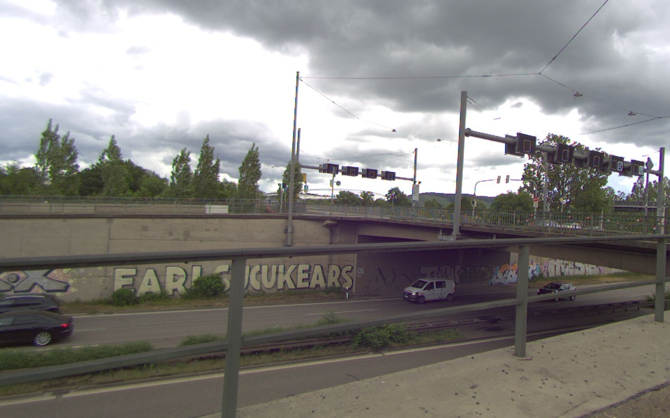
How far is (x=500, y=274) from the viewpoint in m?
48.0

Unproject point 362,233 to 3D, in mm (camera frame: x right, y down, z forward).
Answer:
(2596, 2145, 38606)

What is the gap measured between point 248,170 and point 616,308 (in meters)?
36.5

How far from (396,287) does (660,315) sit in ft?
71.2

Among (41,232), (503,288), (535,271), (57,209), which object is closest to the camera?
(41,232)

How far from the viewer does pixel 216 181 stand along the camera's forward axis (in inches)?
1944

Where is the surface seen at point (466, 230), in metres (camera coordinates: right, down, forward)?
(8.07, 1.28, 25.10)

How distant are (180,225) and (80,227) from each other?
6.25 metres

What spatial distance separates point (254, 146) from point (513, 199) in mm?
47543

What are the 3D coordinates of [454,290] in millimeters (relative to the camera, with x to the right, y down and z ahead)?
(10684, 7035, 36652)

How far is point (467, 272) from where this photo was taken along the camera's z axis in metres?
45.4

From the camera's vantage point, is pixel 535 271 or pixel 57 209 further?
pixel 535 271

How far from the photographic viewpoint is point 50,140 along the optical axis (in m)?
37.7

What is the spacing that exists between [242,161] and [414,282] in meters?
21.8

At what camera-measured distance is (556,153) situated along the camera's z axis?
28741mm

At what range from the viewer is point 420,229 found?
30201 millimetres

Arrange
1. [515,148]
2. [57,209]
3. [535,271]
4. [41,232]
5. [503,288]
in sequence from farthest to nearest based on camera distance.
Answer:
1. [535,271]
2. [503,288]
3. [57,209]
4. [41,232]
5. [515,148]

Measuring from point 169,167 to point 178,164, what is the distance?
3.42 feet

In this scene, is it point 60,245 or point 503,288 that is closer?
point 60,245

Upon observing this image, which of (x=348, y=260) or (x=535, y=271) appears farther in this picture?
(x=535, y=271)

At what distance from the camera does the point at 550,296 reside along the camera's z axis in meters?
38.9

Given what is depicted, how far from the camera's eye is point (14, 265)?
2770 centimetres

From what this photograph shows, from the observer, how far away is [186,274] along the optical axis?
32159 millimetres
